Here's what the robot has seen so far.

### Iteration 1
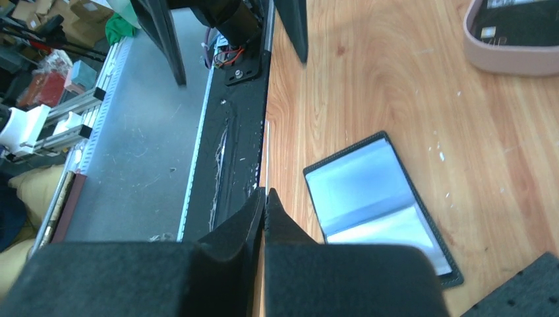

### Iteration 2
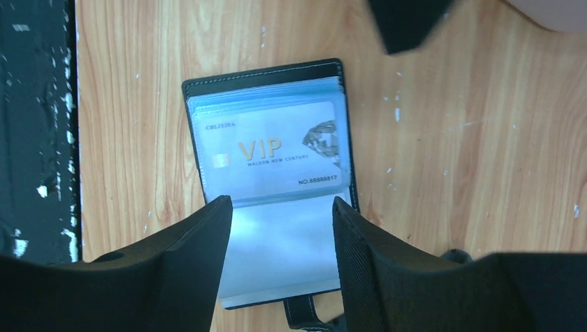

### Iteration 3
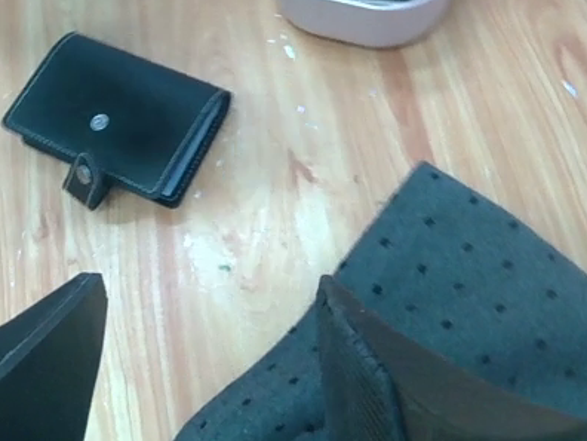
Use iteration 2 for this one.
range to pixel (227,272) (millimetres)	202
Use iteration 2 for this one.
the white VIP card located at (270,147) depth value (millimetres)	190
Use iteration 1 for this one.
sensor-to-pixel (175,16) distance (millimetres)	702
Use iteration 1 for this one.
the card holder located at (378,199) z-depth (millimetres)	276
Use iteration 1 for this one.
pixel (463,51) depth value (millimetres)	302
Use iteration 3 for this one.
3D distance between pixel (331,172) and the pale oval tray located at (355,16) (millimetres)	82
